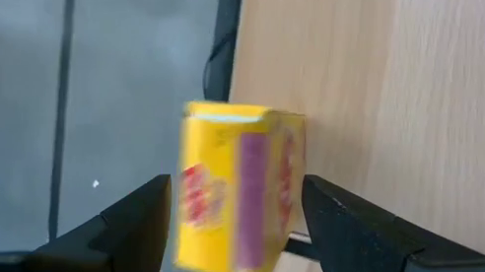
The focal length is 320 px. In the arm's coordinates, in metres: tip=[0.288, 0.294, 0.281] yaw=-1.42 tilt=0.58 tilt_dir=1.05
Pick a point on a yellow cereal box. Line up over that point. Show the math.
Yellow cereal box: pixel (242, 162)
Going straight down, the gripper lands at: (256, 183)
Gap right in the picture ≈ -0.005 m
Gap up in the picture ≈ 0.009 m
Picture right, in the arm's axes = (cos(yaw), sin(yaw)) = (cos(-1.42), sin(-1.42)) = (0.150, -0.989)
Picture up, in the arm's axes = (-sin(yaw), cos(yaw)) = (0.989, 0.150)
Move = gap right × picture right + gap up × picture up = -0.005 × (0.150, -0.989) + 0.009 × (0.989, 0.150) = (0.008, 0.006) m
New position = tip + move = (0.288, 0.294) + (0.008, 0.006) = (0.296, 0.300) m
Distance to move = √(0.008² + 0.006²) = 0.010 m
Lined up to begin with (within 0.02 m)? 0.010 < 0.02, so yes
